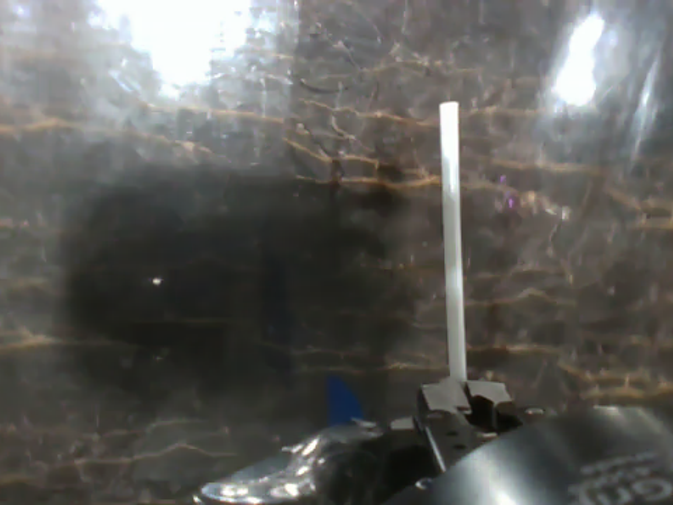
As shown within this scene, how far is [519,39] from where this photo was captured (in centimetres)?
45.2

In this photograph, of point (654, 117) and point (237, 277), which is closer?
point (237, 277)

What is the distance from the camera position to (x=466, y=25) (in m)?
0.44

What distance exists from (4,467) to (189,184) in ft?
0.79

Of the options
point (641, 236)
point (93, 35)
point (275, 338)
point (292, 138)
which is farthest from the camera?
point (641, 236)

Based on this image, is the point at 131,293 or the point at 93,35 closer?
the point at 93,35

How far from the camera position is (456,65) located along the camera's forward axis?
44.7 cm

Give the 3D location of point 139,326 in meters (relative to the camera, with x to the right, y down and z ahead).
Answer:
(-0.137, 0.051, 0.447)

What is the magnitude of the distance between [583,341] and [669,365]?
93mm

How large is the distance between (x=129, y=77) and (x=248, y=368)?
0.711ft

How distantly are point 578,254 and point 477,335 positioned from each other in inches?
4.10

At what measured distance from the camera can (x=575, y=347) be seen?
52.9 cm

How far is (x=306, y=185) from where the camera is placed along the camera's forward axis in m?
0.45

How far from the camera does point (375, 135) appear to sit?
44.7 cm

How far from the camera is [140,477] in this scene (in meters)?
0.48

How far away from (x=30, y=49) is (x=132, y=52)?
5.9 cm

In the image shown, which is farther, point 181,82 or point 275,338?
point 275,338

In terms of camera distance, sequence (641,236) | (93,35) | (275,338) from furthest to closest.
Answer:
(641,236), (275,338), (93,35)

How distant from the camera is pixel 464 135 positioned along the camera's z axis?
1.513ft

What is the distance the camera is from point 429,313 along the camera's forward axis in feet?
1.61

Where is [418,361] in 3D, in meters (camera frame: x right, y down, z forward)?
(0.065, 0.086, 0.501)

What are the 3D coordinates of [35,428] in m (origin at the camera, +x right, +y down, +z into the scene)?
(-0.210, 0.123, 0.450)

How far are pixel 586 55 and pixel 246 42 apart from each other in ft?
0.81
